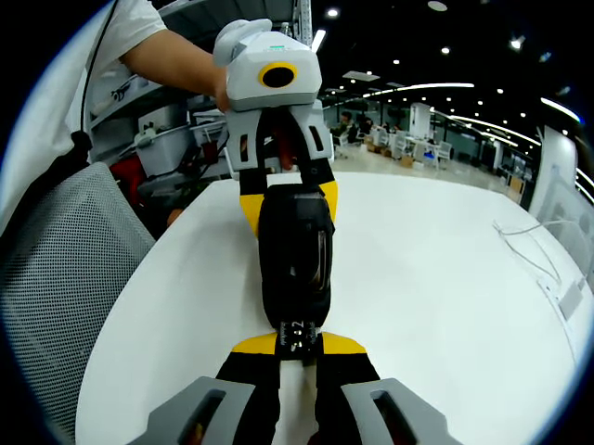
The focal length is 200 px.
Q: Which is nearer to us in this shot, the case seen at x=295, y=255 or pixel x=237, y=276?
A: The case seen at x=295, y=255.
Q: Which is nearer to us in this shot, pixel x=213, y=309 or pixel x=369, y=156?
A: Pixel x=213, y=309.
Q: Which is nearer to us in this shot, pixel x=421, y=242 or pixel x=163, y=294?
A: Pixel x=163, y=294.
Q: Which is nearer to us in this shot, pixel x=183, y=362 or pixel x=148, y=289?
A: Pixel x=183, y=362.
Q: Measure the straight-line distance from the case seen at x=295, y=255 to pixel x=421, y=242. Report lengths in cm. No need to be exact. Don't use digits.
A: Nineteen centimetres.
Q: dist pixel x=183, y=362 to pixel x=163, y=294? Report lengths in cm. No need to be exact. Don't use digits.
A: Eight centimetres.
